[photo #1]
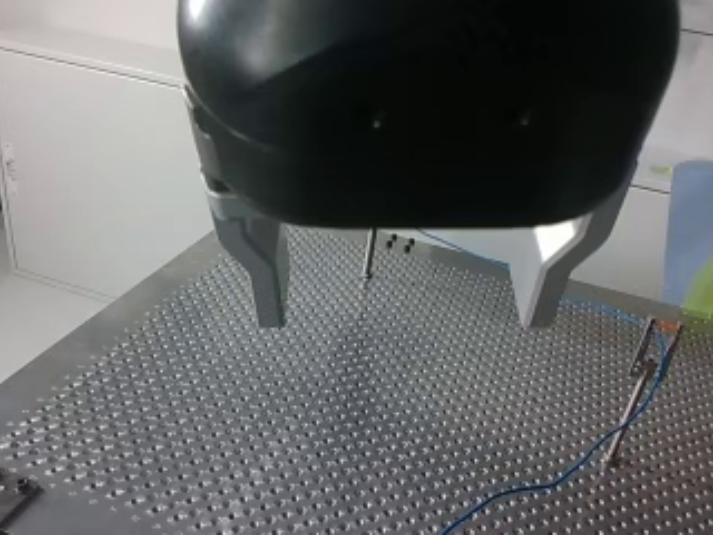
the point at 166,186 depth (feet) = 5.9
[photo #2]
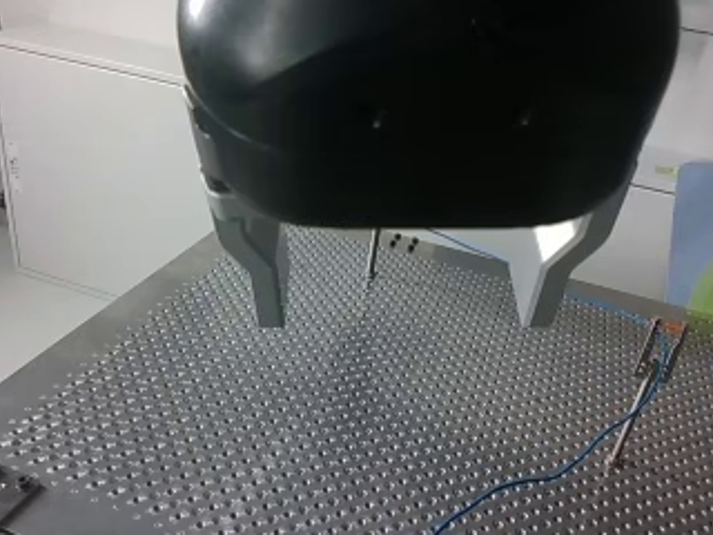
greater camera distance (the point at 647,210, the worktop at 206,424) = point at 647,210
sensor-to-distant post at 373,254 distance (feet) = 3.1
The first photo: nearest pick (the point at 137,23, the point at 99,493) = point at 99,493
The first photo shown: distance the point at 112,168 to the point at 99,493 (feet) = 4.6
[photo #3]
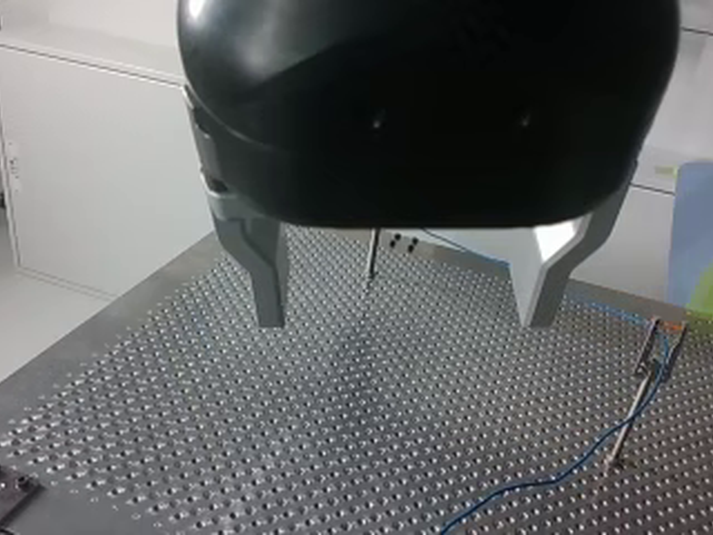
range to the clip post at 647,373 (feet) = 2.1
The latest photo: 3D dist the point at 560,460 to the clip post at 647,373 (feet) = 0.4
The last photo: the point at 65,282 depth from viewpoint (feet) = 6.8
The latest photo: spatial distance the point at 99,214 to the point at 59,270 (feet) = 0.9
